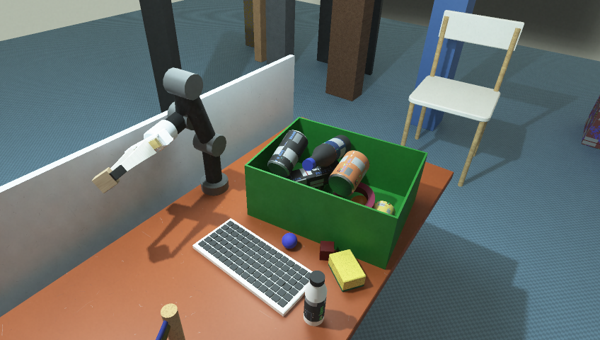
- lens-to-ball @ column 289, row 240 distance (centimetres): 96.4
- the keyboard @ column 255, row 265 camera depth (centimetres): 92.0
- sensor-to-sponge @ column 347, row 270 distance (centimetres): 89.1
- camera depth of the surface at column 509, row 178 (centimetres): 235.5
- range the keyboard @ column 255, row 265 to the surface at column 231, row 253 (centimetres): 7.3
